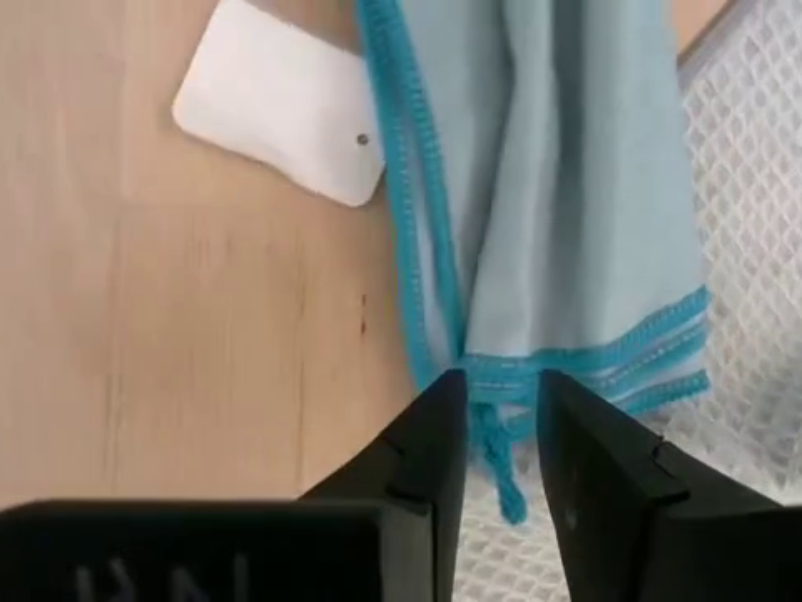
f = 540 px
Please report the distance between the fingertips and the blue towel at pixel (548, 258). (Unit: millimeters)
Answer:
53
